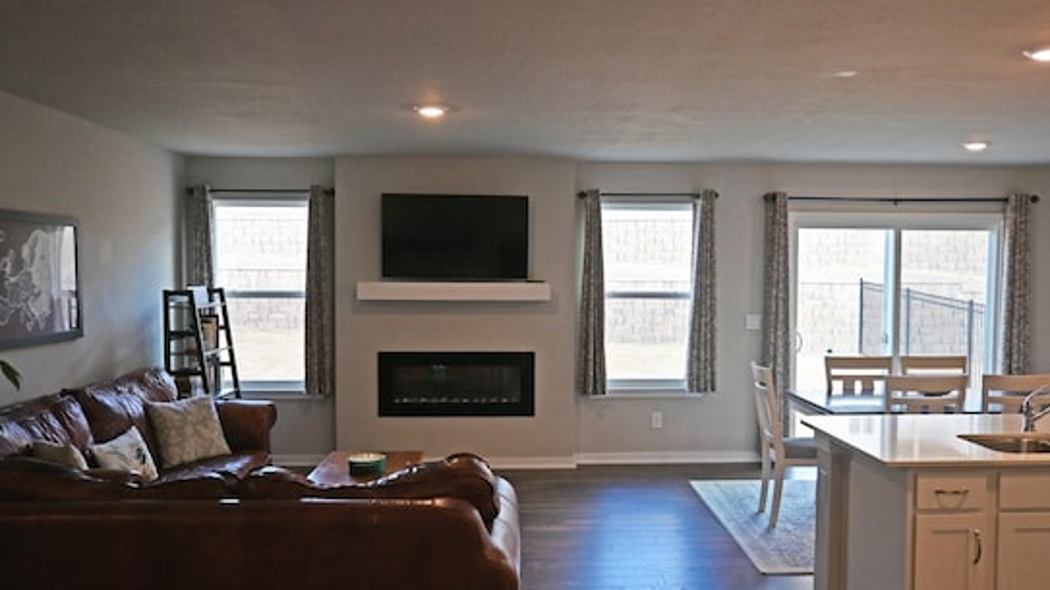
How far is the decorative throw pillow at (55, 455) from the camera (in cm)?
307.6
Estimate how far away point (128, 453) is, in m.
3.750
